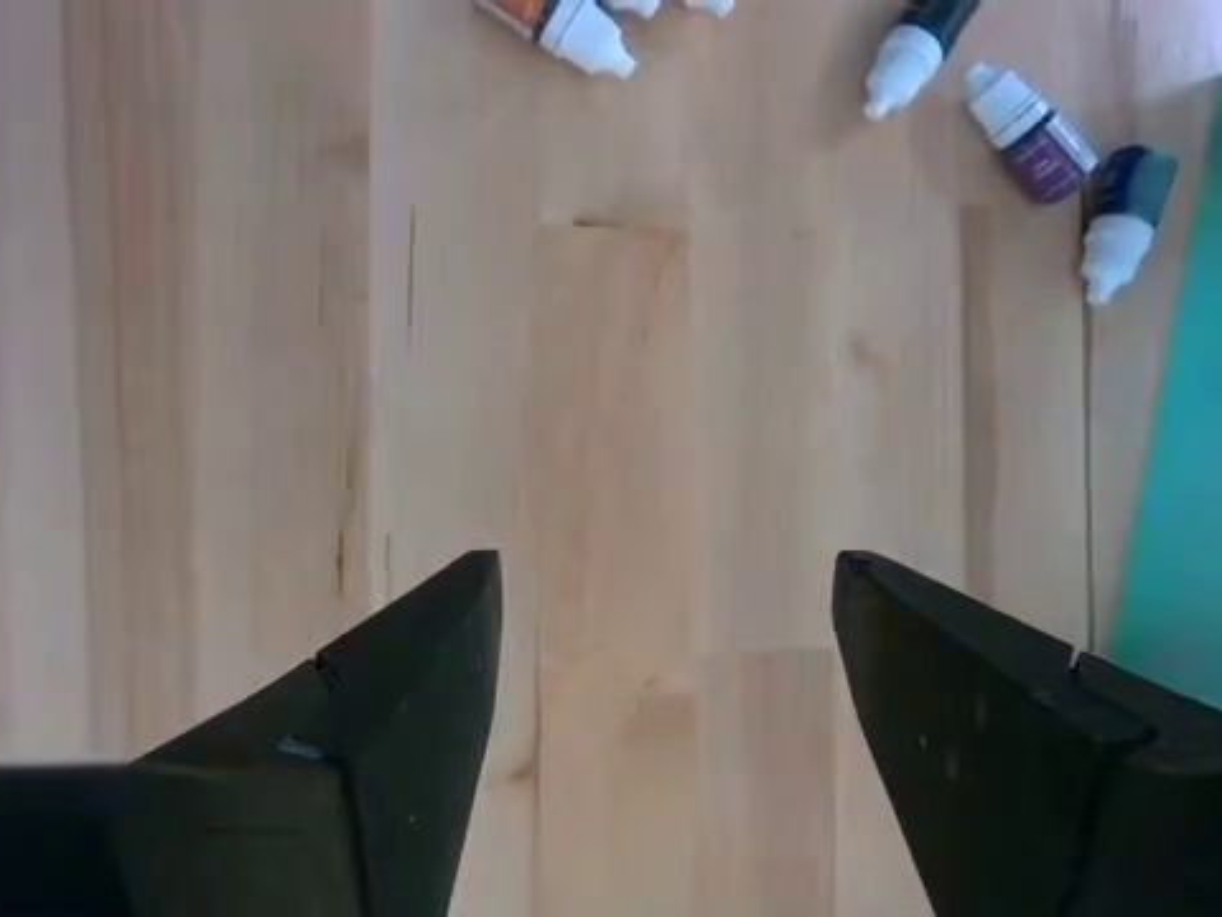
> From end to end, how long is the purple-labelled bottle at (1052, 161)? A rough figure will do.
Approx. 5 centimetres
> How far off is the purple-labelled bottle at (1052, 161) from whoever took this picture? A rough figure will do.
Approx. 24 centimetres
